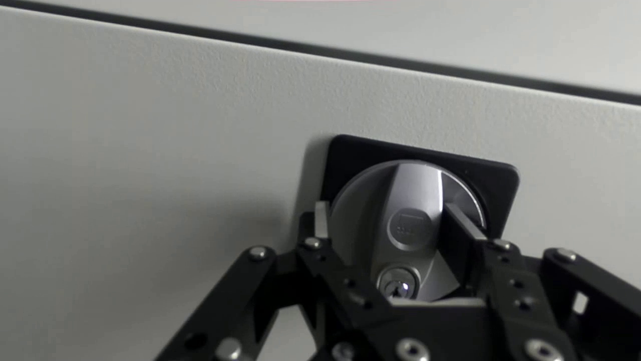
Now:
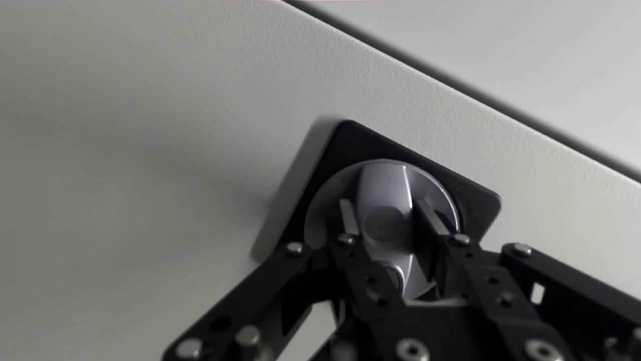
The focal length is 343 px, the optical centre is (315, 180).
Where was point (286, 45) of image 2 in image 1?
[260, 84]
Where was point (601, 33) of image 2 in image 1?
out of view
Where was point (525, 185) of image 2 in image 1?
[538, 148]
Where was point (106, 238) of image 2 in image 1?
[153, 303]
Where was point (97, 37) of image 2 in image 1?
[96, 129]
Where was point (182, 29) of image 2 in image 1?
[164, 99]
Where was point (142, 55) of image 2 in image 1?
[138, 133]
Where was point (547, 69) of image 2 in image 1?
[526, 25]
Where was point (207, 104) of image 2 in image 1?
[205, 159]
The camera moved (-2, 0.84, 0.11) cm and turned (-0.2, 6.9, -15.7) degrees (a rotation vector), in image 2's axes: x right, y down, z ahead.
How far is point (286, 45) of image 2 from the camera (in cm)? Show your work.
In image 1: (260, 84)
Lens distortion: small
Corrected for the turn = (260, 84) rotated by (0.2, -6.9, 15.7) degrees = (246, 63)
Parallax in x = 246 - 286 = -40 px
Pixels from centre = 246 - 315 = -69 px
Depth = (focal length * move right - pixels from centre * move ahead) / parallax = (343 * (-2) - (-69) * 0.11) / (-40) = (-686 - (-7.59)) / (-40) = -678.41 / (-40) = 17.0 cm
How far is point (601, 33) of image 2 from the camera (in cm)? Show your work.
In image 1: out of view, so can't triangulate
Depth: about 15.9 cm
